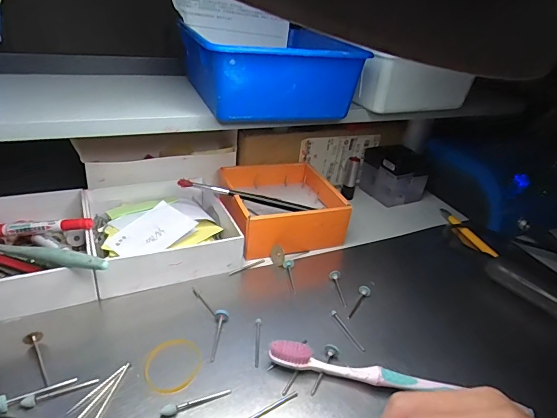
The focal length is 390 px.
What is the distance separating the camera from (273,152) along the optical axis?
0.494 meters

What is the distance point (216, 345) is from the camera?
30.3 centimetres

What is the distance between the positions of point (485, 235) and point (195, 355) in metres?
0.393

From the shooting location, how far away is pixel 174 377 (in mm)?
274

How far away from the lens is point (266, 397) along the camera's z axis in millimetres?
270

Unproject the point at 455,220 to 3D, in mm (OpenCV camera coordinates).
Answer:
(231, 15, 509)

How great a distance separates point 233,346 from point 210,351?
1.9cm

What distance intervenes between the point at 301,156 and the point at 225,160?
100 mm

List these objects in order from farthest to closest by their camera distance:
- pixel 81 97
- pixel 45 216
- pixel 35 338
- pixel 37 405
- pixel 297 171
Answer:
pixel 297 171
pixel 45 216
pixel 81 97
pixel 35 338
pixel 37 405

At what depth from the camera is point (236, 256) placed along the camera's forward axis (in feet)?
1.239

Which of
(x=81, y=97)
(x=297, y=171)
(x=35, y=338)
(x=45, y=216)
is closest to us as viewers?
(x=35, y=338)

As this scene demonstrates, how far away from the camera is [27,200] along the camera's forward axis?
39.5cm

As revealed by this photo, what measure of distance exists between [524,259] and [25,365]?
0.518 metres

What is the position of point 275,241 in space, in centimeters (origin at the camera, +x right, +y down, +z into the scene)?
(-0.3, 3.5, 41.3)

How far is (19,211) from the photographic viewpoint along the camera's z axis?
39.2 centimetres

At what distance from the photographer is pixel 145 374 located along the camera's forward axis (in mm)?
273

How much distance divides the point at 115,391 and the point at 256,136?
30.9 centimetres

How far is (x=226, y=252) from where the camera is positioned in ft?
1.214

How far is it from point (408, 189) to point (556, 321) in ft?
0.766

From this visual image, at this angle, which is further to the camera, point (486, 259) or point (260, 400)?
point (486, 259)

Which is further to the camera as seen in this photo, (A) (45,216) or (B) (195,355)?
(A) (45,216)

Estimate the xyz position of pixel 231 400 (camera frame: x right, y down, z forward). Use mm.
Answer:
(-32, 130, 265)

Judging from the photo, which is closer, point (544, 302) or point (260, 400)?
point (260, 400)
